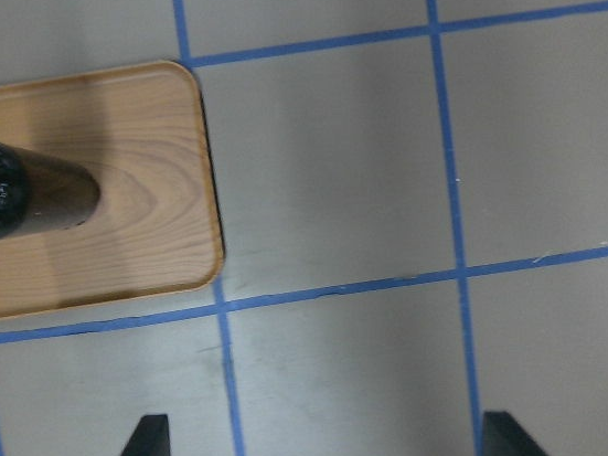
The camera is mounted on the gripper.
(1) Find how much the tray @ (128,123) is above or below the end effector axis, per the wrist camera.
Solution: Up by 5.4 inches
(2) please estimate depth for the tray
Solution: 19.5 inches
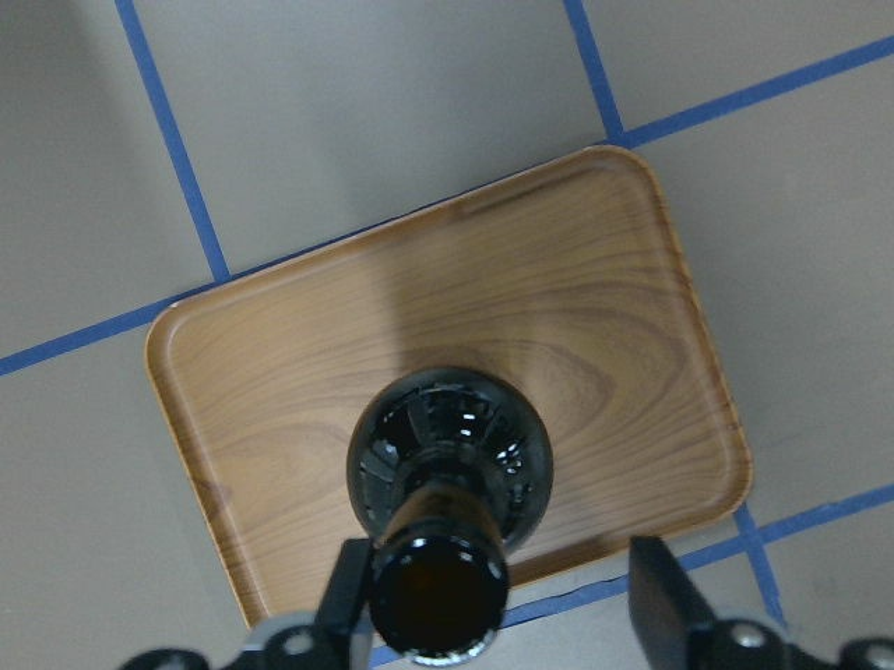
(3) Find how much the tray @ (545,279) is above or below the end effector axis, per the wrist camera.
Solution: Up by 2.7 inches
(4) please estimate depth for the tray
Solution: 14.7 inches
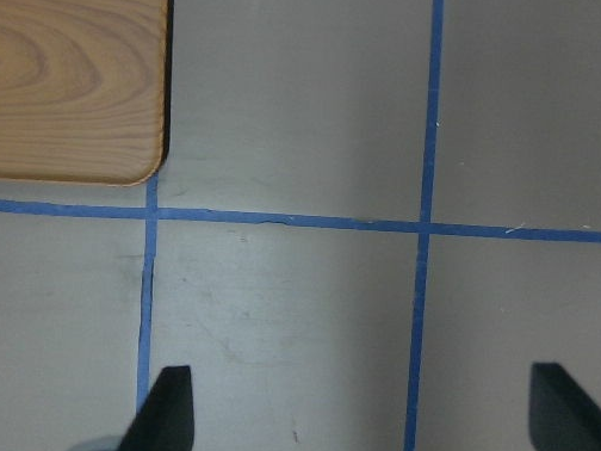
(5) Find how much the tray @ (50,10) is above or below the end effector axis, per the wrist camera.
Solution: Up by 6.6 inches
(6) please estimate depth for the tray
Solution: 18.7 inches
